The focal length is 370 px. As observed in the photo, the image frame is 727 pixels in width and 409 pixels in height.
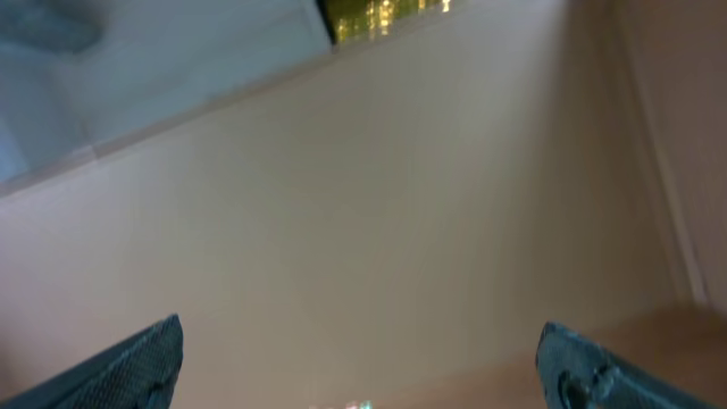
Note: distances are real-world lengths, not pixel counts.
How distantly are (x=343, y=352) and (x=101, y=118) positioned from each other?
152.5 centimetres

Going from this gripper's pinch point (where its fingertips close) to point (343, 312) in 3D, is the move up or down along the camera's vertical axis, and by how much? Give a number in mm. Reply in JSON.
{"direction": "down", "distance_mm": 216}

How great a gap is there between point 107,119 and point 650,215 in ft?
6.472

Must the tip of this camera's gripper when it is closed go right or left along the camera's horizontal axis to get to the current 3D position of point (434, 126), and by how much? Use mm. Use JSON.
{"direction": "right", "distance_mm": 156}

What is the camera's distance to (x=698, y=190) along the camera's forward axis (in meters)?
0.696

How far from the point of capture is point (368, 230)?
811mm

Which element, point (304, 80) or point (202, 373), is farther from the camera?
point (202, 373)

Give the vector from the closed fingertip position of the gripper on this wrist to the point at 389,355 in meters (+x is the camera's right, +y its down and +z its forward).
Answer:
(0.068, 0.318, 0.764)

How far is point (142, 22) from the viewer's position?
1548mm

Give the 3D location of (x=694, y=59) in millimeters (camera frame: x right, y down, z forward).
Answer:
(567, -244, 620)

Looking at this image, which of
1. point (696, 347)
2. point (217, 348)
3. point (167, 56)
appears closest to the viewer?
point (696, 347)

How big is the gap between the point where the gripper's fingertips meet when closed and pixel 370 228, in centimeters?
71.7

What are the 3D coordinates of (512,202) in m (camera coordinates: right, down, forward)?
(0.328, -0.002, 0.788)

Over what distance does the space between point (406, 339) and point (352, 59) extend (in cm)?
62.8

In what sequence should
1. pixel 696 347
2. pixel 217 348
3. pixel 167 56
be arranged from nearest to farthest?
pixel 696 347 → pixel 217 348 → pixel 167 56

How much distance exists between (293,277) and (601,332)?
699 millimetres

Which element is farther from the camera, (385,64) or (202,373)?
(202,373)

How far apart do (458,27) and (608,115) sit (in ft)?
1.171

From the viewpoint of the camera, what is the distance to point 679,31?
627 mm

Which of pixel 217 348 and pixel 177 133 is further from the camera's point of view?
pixel 217 348

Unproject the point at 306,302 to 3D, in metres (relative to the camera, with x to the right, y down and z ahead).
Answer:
(-0.124, 0.227, 0.846)

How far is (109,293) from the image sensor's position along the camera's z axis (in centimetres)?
86.1

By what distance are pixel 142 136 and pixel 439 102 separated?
25.25 inches

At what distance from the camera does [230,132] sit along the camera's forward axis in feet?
2.586

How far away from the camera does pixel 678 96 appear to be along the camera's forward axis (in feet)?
2.185

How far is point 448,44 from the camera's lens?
744mm

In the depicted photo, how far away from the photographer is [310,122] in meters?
0.779
